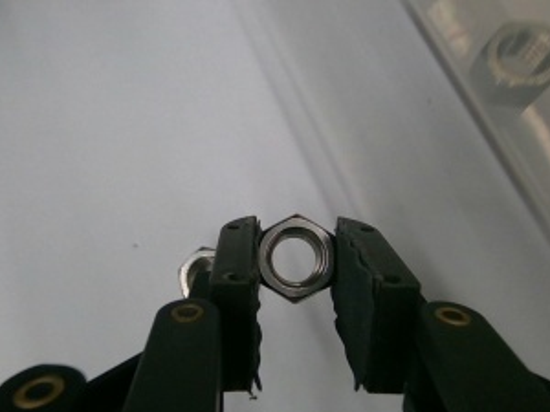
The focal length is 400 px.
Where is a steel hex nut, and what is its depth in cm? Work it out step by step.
Location: (294, 237)
Edges: (296, 215), (296, 301)
Size in pixels = 301 − 215 = 86 px
Physical size ≈ 2.4 cm
Distance from the camera = focal length × physical size ÷ size in pixels = 400 × 2.4 ÷ 86 = 11.2 cm
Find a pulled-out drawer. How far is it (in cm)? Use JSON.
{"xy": [549, 138], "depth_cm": 14.4}
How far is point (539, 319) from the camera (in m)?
0.131
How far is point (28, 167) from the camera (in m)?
0.174
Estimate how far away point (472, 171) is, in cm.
14.6
